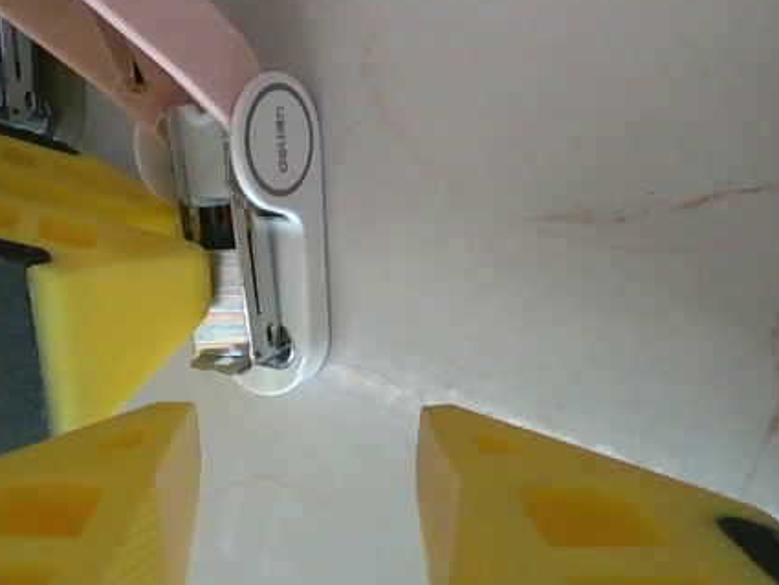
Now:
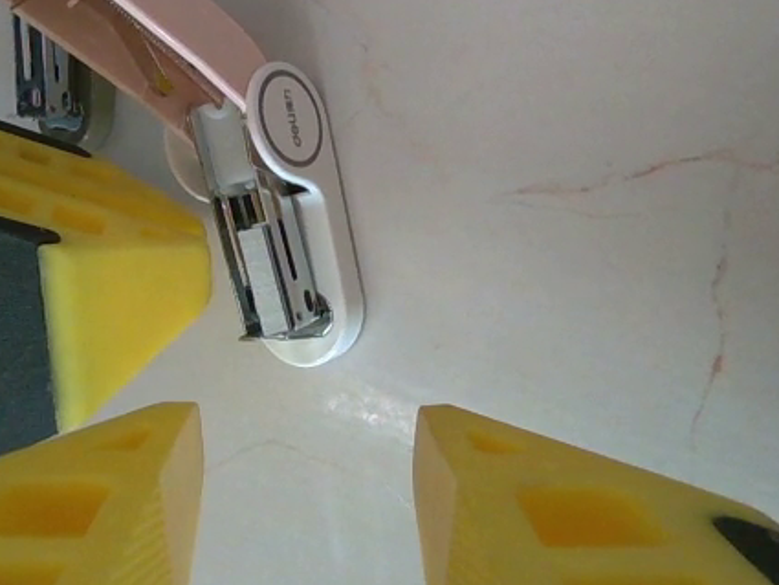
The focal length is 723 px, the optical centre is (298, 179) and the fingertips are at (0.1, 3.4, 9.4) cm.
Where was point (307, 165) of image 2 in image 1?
[289, 194]
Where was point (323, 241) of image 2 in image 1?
[295, 271]
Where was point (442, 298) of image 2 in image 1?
[443, 332]
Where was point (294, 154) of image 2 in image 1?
[277, 183]
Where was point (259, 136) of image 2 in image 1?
[241, 163]
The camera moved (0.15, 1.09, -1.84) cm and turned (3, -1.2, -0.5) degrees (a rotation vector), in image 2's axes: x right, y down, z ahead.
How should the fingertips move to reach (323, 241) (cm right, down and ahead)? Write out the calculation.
Match in image 1: (295, 271)
Lens distortion: small
Without the rotation = (295, 271) rotated by (-3, 1.2, 0.5) degrees = (309, 310)
Shift in y = 310 - 241 = 69 px
Pixels from centre = 310 - 179 = 131 px
Depth = (focal length × move down - pixels from centre × move ahead) / shift = (723 × 1.09 - 131 × (-1.84)) / 69 = (788.07 - (-241.04)) / 69 = 1029.11 / 69 = 14.9 cm
Right of the camera = (x - centre x) × depth / focal length = (323 - 298) × 14.9 / 723 = 0.5 cm
Down from the camera = (y - centre y) × depth / focal length = (241 - 179) × 14.9 / 723 = 1.3 cm
From the fingertips = (right, down, depth) - fingertips = (0.5, 1.3, 14.9) - (0.1, 3.4, 9.4) = (0.4, -2.1, 5.5) cm
Is that point where the fingertips would close? no
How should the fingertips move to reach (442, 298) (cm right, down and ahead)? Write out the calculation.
Match in image 1: (443, 332)
Lens distortion: small
Without the rotation = (443, 332) rotated by (-3, 1.2, 0.5) degrees = (459, 374)
Shift in y = 374 - 298 = 76 px
Pixels from centre = 374 - 179 = 195 px
Depth = (focal length × move down - pixels from centre × move ahead) / shift = (723 × 1.09 - 195 × (-1.84)) / 76 = (788.07 - (-358.8)) / 76 = 1146.87 / 76 = 15.1 cm
Right of the camera = (x - centre x) × depth / focal length = (442 - 298) × 15.1 / 723 = 3.0 cm
Down from the camera = (y - centre y) × depth / focal length = (298 - 179) × 15.1 / 723 = 2.5 cm
From the fingertips = (right, down, depth) - fingertips = (3.0, 2.5, 15.1) - (0.1, 3.4, 9.4) = (2.9, -0.9, 5.7) cm
Is that point where the fingertips would close? no
